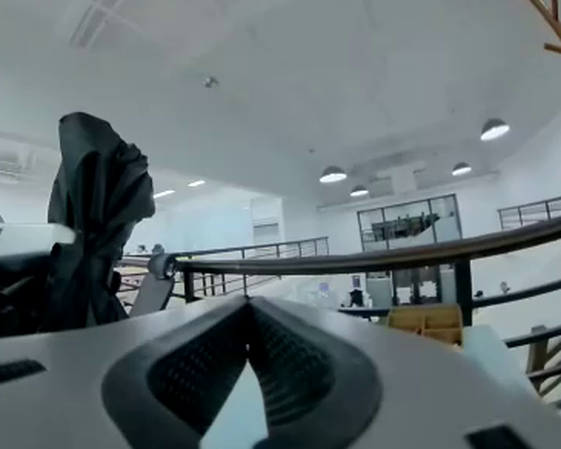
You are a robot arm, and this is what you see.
Query: Which is closest to the camera between the umbrella seen at [97, 203] and the surface at [435, 237]? Tell me briefly.
Result: The nearer one is the umbrella seen at [97, 203].
Query: Compute the depth of the surface at [458, 103] in camera coordinates. Tell me briefly.
Result: It's roughly 13.2 feet from the lens.
Query: Depth to the surface at [189, 5], please. Tell me briefly.
Result: That's 5.6 feet.
Query: Say which is nearer to the lens: the surface at [335, 223] or the surface at [272, 65]. Tell me briefly.
Result: the surface at [272, 65]
Query: Compare the surface at [74, 16] with the surface at [171, 49]: which one is closer to the camera? Tell me briefly.
Result: The surface at [74, 16] sits closer.
Query: Based on this photo, what's the distance between the surface at [171, 49] and the umbrella seen at [97, 203]? Tell me briefly.
Result: The distance is about 10.9 feet.
